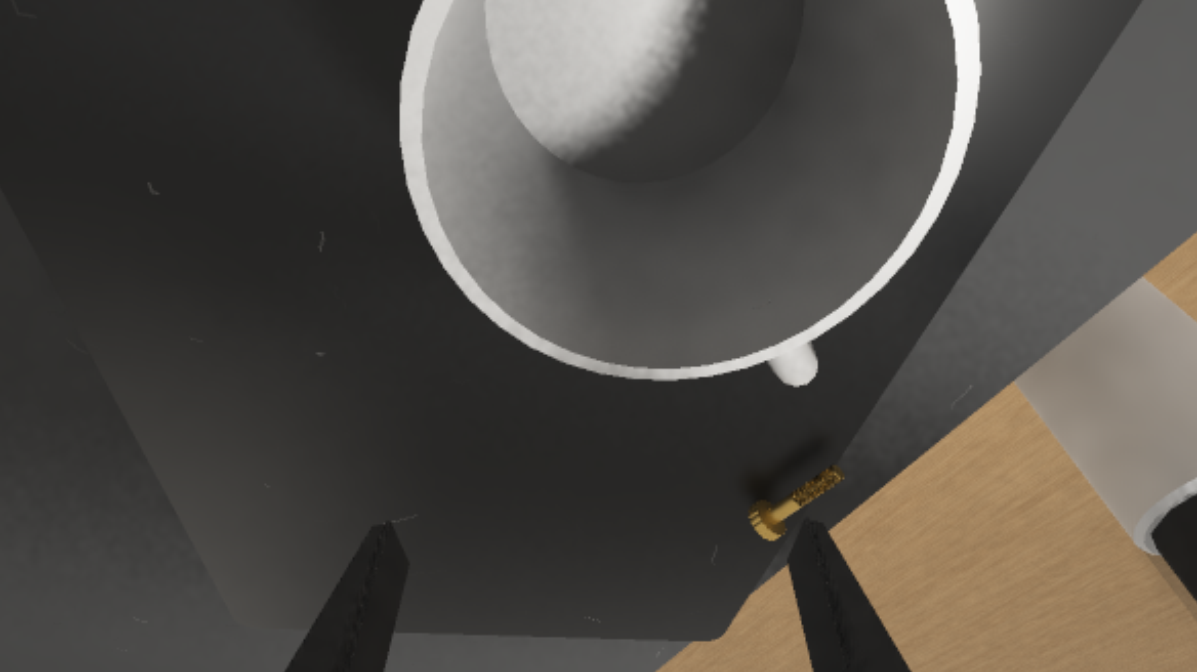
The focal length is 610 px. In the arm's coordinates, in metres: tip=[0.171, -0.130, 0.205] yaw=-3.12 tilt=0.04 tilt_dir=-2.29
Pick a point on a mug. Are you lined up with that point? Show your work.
Mug: at (687, 115)
Where the gripper would land: (591, 251)
Offset right in the picture ≈ 0.027 m
Offset up in the picture ≈ 0.044 m
Picture right, in the arm's axes = (cos(yaw), sin(yaw)) = (cos(-3.12), sin(-3.12)) = (-1.000, -0.022)
Picture up, in the arm's axes = (-sin(yaw), cos(yaw)) = (0.022, -1.000)
Move = offset right × picture right + offset up × picture up = 0.027 × (-1.000, -0.022) + 0.044 × (0.022, -1.000) = (-0.026, -0.045) m
New position = tip + move = (0.171, -0.130) + (-0.026, -0.045) = (0.145, -0.175) m
Distance to move = √((-0.026)² + (-0.045)²) = 0.052 m
Lined up (within 0.02 m)? 0.052 ≥ 0.02, so no
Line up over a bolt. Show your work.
Bolt: at (771, 515)
Where the gripper would land: (591, 251)
Offset right in the picture ≈ 0.083 m
Offset up in the picture ≈ -0.137 m
Picture right, in the arm's axes = (cos(yaw), sin(yaw)) = (cos(-3.12), sin(-3.12)) = (-1.000, -0.022)
Picture up, in the arm's axes = (-sin(yaw), cos(yaw)) = (0.022, -1.000)
Move = offset right × picture right + offset up × picture up = 0.083 × (-1.000, -0.022) + (-0.137) × (0.022, -1.000) = (-0.086, 0.135) m
New position = tip + move = (0.171, -0.130) + (-0.086, 0.135) = (0.085, 0.005) m
Distance to move = √((-0.086)² + 0.135²) = 0.160 m
Lined up already (within 0.02 m)? 0.160 ≥ 0.02, so no
